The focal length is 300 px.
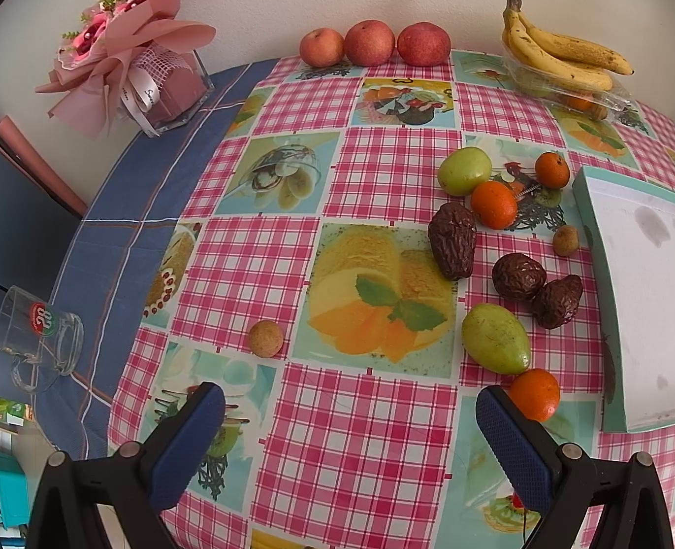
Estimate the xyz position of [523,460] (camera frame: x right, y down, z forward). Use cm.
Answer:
(5.2, 5.1, 6.1)

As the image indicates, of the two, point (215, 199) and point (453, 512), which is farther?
point (215, 199)

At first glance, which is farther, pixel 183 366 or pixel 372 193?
pixel 372 193

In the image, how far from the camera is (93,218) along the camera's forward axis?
1.240 feet

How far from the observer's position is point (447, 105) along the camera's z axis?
0.982ft

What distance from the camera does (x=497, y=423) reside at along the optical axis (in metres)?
0.081

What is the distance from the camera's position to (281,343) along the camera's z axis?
0.212 metres

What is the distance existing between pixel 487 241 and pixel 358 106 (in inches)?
8.79

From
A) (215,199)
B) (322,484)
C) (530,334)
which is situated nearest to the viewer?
(322,484)

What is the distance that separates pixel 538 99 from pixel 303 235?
363 millimetres

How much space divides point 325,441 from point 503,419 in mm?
139

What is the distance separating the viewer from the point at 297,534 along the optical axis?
0.485 ft

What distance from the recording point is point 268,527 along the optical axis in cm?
15.2

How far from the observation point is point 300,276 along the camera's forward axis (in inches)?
9.58

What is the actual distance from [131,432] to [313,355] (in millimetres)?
194

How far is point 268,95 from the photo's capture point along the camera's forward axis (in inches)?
14.97

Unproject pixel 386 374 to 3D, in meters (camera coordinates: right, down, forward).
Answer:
(0.033, 0.068, 0.197)

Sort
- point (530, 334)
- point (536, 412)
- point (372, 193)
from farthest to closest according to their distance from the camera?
point (372, 193) → point (530, 334) → point (536, 412)

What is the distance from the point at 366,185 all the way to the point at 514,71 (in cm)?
26.1

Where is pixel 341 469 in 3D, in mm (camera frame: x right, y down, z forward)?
(2, 128, 169)

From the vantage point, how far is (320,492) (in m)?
0.163

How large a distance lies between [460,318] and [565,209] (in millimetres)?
158

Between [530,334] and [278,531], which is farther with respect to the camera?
[530,334]
